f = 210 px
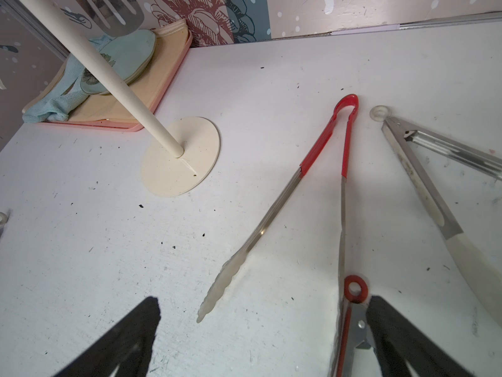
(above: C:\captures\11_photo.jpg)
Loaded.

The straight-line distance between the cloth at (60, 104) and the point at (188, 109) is 29.9 cm.
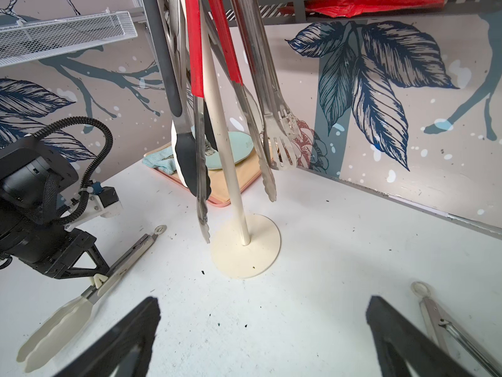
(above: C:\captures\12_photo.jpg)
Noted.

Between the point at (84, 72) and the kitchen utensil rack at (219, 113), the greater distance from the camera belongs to the point at (84, 72).
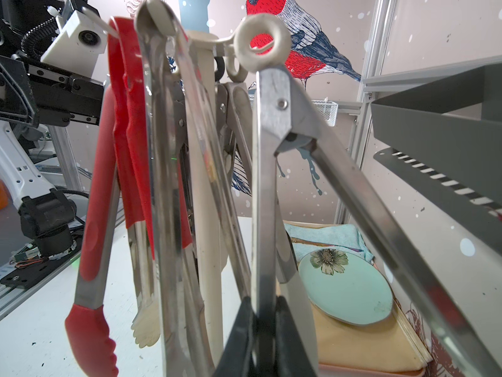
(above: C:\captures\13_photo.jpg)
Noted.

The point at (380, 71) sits 54.6 cm from the camera.
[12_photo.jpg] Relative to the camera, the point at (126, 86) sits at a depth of 69.7 cm.
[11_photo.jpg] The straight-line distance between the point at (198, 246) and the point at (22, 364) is 25.9 cm.
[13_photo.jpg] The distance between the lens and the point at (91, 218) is 13.4 cm.
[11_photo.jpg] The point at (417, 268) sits 19.3 cm from the camera.
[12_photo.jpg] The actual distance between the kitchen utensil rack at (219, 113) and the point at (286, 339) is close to 30.4 cm.
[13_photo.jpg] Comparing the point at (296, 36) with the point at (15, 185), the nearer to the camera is the point at (15, 185).
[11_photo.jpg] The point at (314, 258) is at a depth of 22.6 cm.
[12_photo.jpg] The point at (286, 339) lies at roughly 30.2 cm from the camera.
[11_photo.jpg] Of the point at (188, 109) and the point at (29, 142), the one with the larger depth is the point at (29, 142).
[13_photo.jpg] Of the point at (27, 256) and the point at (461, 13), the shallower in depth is the point at (461, 13).
